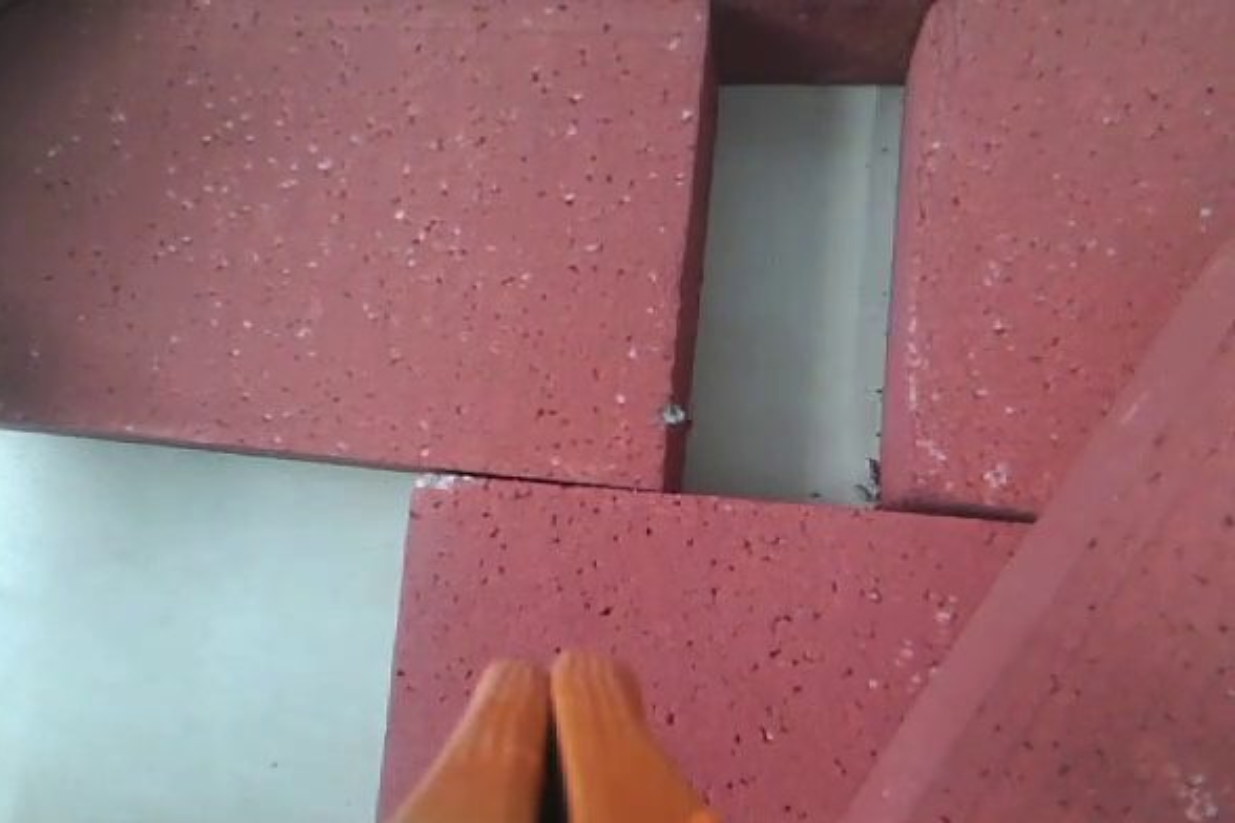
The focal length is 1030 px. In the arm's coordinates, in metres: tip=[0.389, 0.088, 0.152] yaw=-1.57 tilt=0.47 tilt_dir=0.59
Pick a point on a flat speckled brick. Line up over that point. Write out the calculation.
Flat speckled brick: pixel (729, 612)
Where the gripper would land: (688, 618)
Error right in the picture ≈ 0.009 m
Error up in the picture ≈ 0.002 m
Picture right, in the arm's axes = (cos(yaw), sin(yaw)) = (cos(-1.57), sin(-1.57)) = (0.001, -1.000)
Picture up, in the arm's axes = (-sin(yaw), cos(yaw)) = (1.000, 0.001)
Move = error right × picture right + error up × picture up = 0.009 × (0.001, -1.000) + 0.002 × (1.000, 0.001) = (0.002, -0.009) m
New position = tip + move = (0.389, 0.088) + (0.002, -0.009) = (0.391, 0.079) m
Length of the move = √(0.002² + (-0.009)²) = 0.009 m
Lined up already (within 0.02 m)? 0.009 < 0.02, so yes
